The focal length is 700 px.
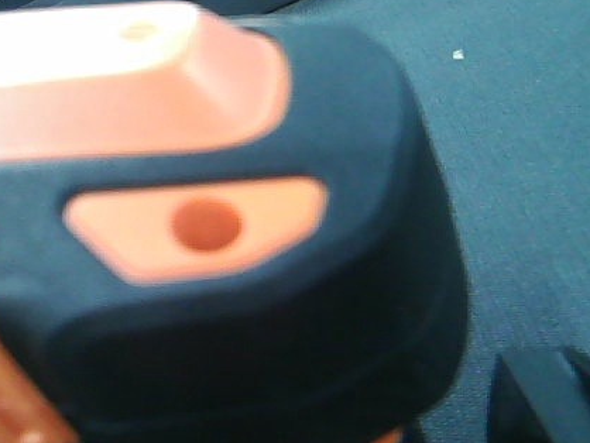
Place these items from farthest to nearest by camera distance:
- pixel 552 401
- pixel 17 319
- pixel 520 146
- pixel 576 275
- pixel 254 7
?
pixel 254 7, pixel 520 146, pixel 576 275, pixel 552 401, pixel 17 319

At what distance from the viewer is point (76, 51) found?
2.49 inches

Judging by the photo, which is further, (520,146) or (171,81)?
(520,146)

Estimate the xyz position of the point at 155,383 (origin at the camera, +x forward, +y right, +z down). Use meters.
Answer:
(0.057, -0.011, 0.013)

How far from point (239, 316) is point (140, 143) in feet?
0.059

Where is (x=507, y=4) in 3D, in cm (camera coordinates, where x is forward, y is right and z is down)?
(43.8, 13.0, -13.3)

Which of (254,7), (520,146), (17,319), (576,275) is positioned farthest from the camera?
(254,7)

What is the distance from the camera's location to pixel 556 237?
270 mm

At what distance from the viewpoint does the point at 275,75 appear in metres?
0.063

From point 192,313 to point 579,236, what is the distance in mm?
241

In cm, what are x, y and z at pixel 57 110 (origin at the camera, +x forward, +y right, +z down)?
(6.1, -2.1, -1.0)

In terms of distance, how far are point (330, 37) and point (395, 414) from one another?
0.037 meters

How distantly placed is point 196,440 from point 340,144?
0.095 ft

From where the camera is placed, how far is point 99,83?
61 mm

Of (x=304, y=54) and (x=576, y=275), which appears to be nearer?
(x=304, y=54)

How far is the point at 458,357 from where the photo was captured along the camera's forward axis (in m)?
0.071

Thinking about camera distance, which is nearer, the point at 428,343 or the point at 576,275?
the point at 428,343

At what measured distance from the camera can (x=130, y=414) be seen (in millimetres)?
60

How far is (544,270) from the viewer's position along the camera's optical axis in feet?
0.853

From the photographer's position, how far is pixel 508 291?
25.8 cm

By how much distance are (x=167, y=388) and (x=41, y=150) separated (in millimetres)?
23

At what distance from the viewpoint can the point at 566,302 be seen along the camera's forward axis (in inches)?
9.66
